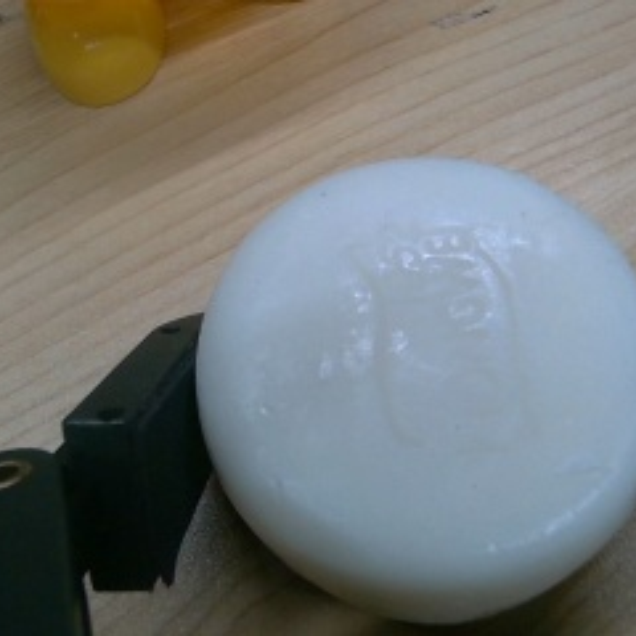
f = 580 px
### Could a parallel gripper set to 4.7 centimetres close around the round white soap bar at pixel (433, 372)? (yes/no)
no

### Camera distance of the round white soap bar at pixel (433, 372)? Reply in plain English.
The round white soap bar at pixel (433, 372) lies at roughly 70 millimetres from the camera.

